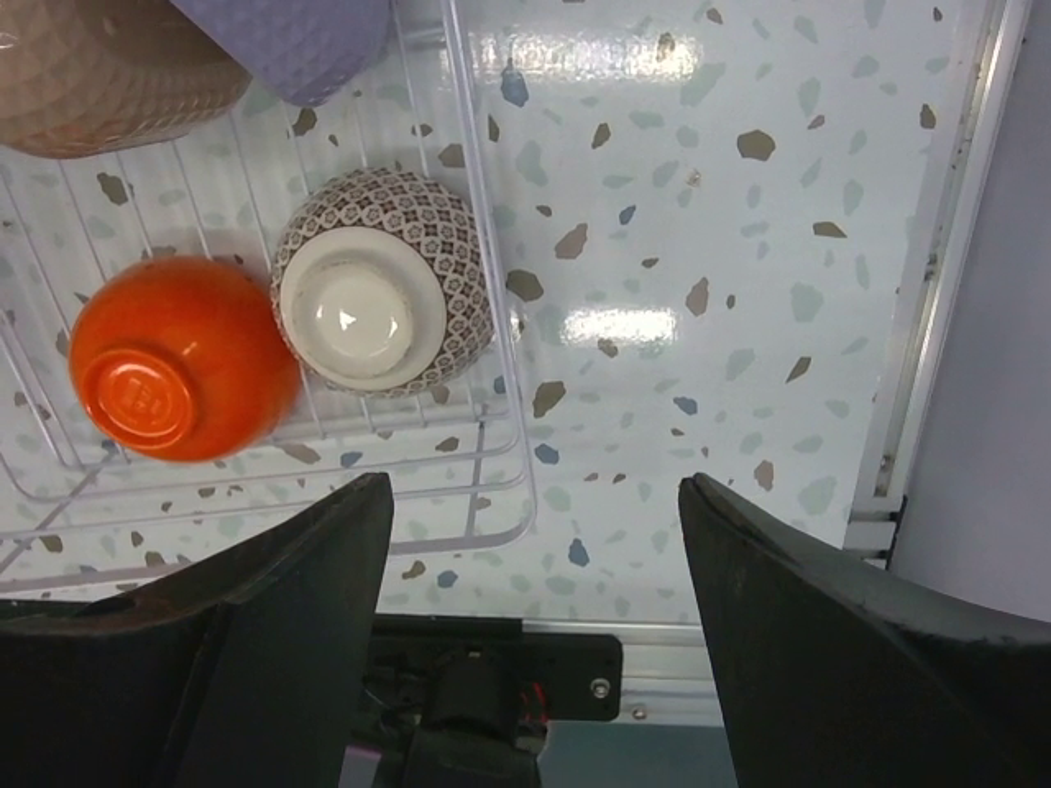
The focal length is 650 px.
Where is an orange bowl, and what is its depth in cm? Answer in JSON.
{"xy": [184, 370], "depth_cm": 29.3}
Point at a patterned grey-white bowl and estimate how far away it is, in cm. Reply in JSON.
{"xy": [406, 206], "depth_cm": 28.2}
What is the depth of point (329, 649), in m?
0.105
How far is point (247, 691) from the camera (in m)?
0.077
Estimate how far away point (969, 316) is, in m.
0.369
